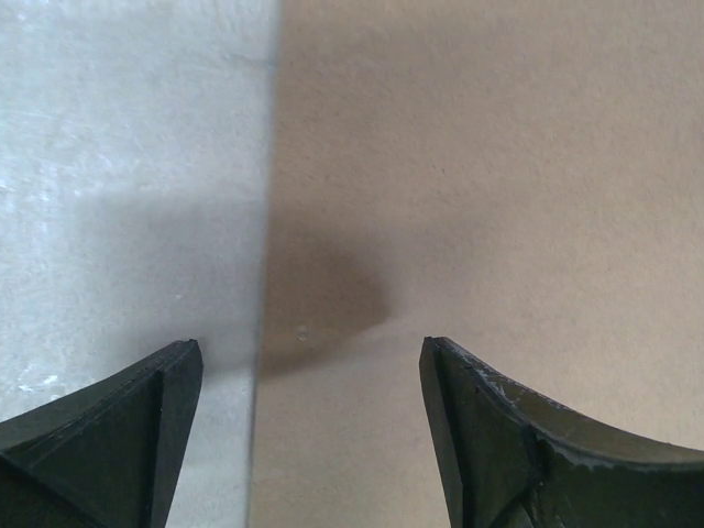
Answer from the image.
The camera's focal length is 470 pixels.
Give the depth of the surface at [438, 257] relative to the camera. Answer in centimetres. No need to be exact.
Around 17 cm
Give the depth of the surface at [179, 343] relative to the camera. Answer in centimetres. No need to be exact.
Around 13 cm
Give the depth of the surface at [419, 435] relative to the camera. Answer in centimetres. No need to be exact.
Around 19 cm
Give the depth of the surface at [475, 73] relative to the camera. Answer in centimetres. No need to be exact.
Around 16 cm
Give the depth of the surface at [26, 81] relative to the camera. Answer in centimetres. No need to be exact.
Around 12 cm
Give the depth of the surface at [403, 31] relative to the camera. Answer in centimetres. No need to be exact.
Around 15 cm
